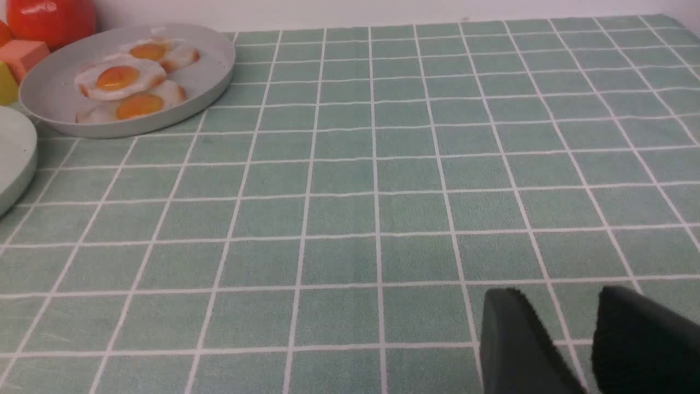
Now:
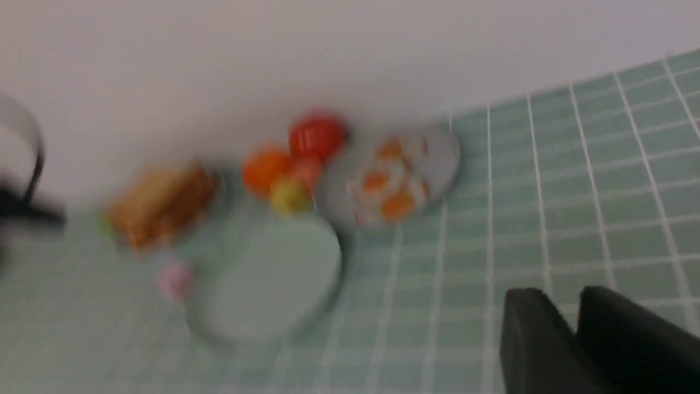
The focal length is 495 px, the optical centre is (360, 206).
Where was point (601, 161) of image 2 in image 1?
[384, 98]
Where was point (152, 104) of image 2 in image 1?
out of view
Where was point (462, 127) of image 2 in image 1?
[246, 45]
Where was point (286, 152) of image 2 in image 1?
[1, 22]
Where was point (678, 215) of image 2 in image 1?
[450, 152]
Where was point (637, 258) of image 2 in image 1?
[404, 187]
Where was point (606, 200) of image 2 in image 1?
[384, 132]
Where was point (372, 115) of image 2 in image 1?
[138, 9]
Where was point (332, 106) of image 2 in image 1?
out of view
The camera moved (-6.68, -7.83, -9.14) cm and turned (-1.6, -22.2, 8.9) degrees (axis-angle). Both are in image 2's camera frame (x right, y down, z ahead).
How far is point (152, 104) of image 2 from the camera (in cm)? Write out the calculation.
Same point in image 1: out of view, so can't triangulate
Estimated depth ≈ 71.7 cm
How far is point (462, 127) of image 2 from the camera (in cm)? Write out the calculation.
Same point in image 1: (246, 45)
Lens distortion: small
Corrected for the turn = (246, 45) rotated by (1.6, 22.2, -8.9) degrees = (415, 38)
Disparity in y = 38 − 127 = -89 px
Pixels from centre = 38 − 206 = -168 px
Depth = (focal length × move down − pixels from centre × move ahead) / disparity = (495 × (-7.83) − (-168) × (-9.14)) / (-89) = (-3875.85 − 1535.52) / (-89) = -5411.37 / (-89) = 60.8 cm
